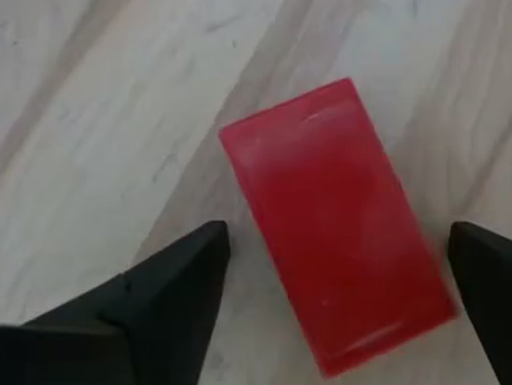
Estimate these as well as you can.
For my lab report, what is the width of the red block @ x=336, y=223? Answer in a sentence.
The width across the red block @ x=336, y=223 works out to 3.3 centimetres.

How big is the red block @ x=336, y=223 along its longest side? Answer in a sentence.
The length of the red block @ x=336, y=223 is about 5.9 centimetres.

